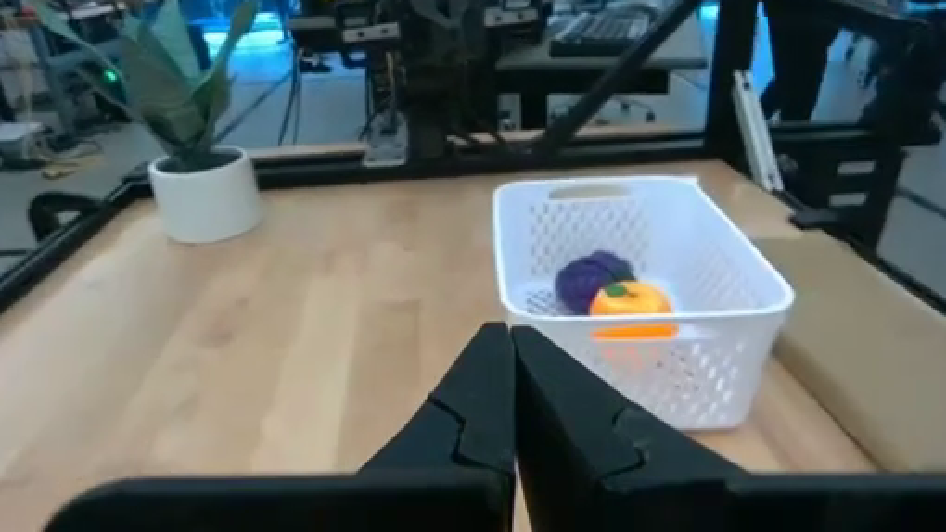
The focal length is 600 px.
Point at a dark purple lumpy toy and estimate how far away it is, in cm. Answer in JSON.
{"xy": [601, 267], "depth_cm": 42.0}
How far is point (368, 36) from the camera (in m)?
0.529
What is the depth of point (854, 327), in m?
0.411
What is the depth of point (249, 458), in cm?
33.9
